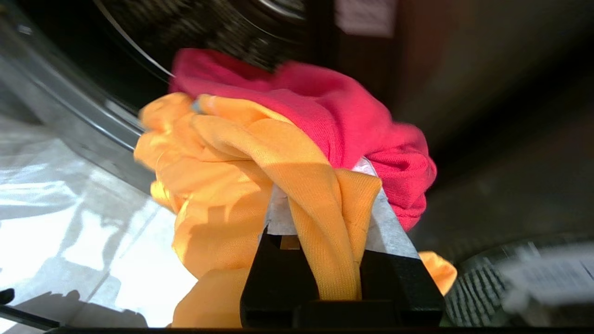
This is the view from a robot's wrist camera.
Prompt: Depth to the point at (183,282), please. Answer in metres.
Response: ~0.731 metres.

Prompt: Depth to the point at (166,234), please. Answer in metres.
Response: ~0.773 metres.

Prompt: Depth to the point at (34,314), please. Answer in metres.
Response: ~0.637 metres.

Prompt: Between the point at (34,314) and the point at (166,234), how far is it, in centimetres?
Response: ~29.9 centimetres.

